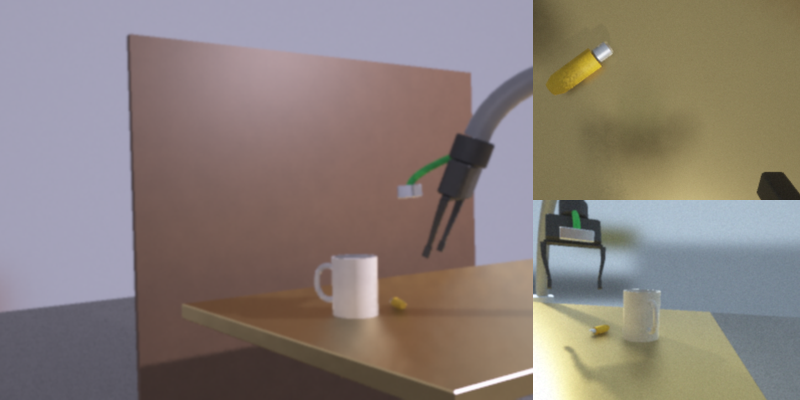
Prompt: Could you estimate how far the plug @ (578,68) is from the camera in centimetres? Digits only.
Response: 17.7

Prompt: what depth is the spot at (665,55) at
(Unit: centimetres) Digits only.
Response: 20.0

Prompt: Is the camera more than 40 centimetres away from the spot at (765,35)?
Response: No.

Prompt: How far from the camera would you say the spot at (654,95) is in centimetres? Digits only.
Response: 20.0

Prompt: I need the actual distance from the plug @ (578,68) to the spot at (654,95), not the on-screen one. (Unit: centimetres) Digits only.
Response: 6.2

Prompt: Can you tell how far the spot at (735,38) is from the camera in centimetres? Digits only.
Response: 20.5

